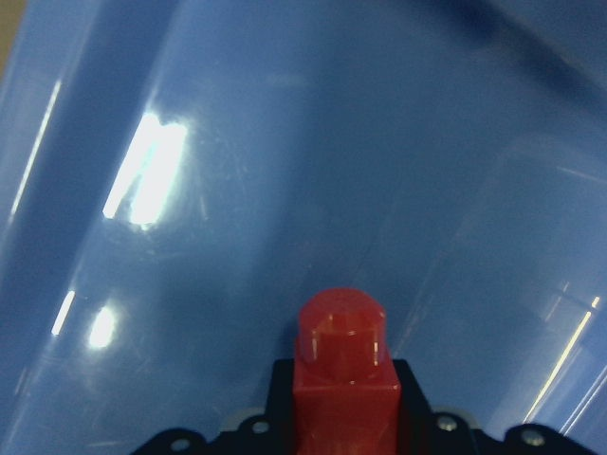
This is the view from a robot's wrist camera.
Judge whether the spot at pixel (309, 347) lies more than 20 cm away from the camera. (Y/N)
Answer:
N
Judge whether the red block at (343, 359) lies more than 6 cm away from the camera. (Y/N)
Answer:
Y
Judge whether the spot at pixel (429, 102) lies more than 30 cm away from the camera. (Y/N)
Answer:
N
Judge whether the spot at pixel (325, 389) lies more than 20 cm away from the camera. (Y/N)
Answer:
N
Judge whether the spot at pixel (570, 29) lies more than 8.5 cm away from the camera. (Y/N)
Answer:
Y
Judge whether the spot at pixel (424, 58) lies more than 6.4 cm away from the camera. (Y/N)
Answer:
Y
